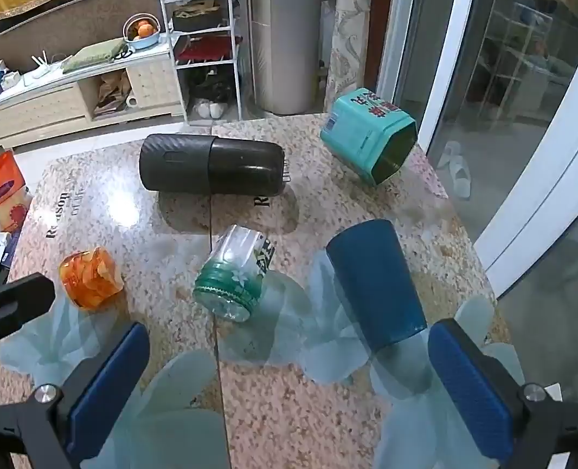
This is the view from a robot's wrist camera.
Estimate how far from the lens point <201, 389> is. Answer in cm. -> Approximately 29.4 centimeters
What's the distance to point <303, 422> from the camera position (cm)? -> Approximately 27.7 centimeters
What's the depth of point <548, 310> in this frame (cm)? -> Approximately 105.0 centimeters
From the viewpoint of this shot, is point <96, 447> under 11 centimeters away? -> Yep
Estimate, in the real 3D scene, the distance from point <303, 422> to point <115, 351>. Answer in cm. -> Approximately 24.5 centimeters
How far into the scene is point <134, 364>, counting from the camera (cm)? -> Approximately 9.7 centimeters
